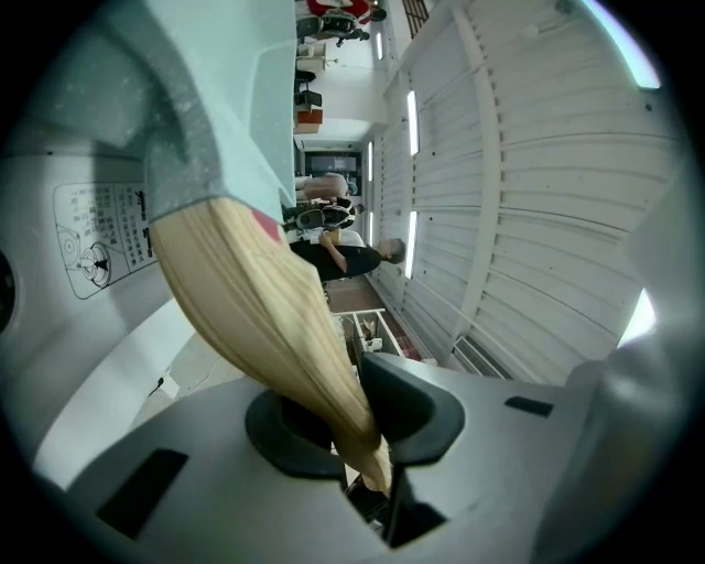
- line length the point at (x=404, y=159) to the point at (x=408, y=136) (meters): 0.5
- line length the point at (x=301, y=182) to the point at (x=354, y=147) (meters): 3.7
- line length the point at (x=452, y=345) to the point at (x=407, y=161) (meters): 3.7
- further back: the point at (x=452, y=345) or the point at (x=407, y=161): point at (x=407, y=161)
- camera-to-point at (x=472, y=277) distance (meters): 1.7
